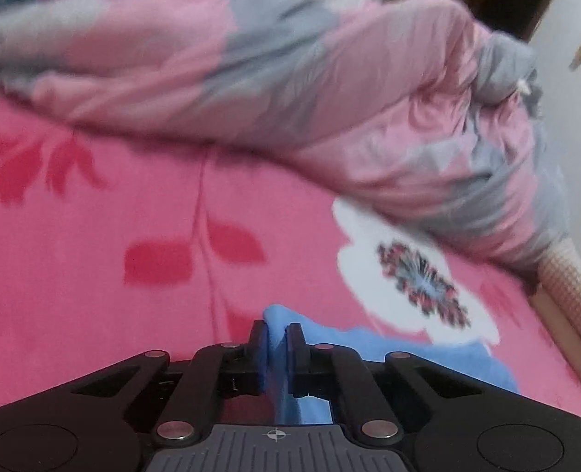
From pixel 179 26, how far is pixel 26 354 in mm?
284

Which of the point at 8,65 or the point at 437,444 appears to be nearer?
the point at 437,444

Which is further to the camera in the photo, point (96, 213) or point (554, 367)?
point (554, 367)

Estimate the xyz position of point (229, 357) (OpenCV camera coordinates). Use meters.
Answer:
(-0.018, 0.035, 0.096)

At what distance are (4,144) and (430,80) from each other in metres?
0.52

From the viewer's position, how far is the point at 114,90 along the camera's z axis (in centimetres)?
25.0

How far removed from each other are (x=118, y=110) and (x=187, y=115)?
6.2 cm

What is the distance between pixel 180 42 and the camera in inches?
10.38

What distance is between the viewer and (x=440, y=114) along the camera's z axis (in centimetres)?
46.4

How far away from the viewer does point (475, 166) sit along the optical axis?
40.7cm

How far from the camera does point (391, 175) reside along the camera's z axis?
39.3 cm

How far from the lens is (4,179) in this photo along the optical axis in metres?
0.17

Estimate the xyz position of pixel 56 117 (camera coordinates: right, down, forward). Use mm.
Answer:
(-205, -108, 244)

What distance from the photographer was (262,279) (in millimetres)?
237

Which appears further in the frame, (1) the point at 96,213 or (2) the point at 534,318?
(2) the point at 534,318

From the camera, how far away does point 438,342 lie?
28.2cm

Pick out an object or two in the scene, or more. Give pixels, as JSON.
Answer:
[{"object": "blue garment", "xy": [437, 360]}]

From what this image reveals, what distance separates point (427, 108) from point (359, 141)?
0.16 m
